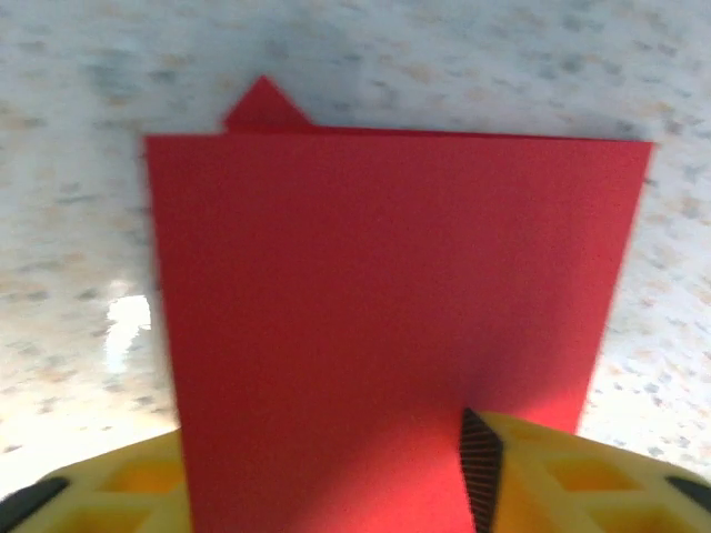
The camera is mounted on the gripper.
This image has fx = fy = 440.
distance from camera to pixel (473, 257) (cm)? Round it. Return JSON.
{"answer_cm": 8}
Please report the distance between the lens and pixel (141, 118). (in cm) Round it. Return JSON.
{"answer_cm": 7}
Give the depth of pixel (402, 455) relative to the camera. (in cm) Round it. Return JSON.
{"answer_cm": 8}
is the camera less than 3.2 cm away from pixel (322, 450)
Return JSON.
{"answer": false}
How far off is pixel (479, 409) from whoever took this picture (cm)? Round it. Return JSON.
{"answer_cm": 9}
please estimate depth for pixel (454, 275)
(in cm) Round it. Return JSON.
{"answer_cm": 8}
Compute the depth of pixel (528, 179) in camera coordinates. (in cm) Round it. Return JSON.
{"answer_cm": 8}
